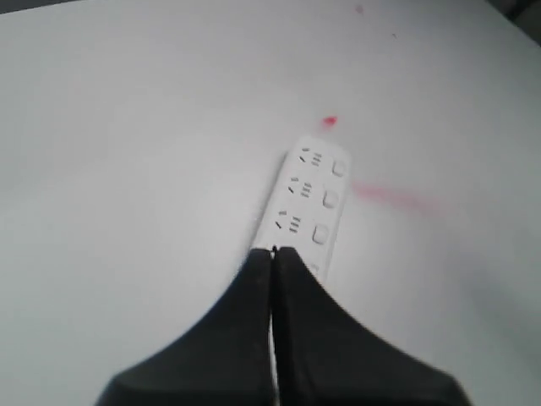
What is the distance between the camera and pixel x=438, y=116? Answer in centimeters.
Somewhere near 57 centimetres.
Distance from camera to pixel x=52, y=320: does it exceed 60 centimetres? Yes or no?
No.
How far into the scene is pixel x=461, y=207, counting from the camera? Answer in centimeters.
Roughly 49 centimetres from the viewpoint.
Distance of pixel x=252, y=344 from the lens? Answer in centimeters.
The camera is 7 centimetres from pixel x=252, y=344.
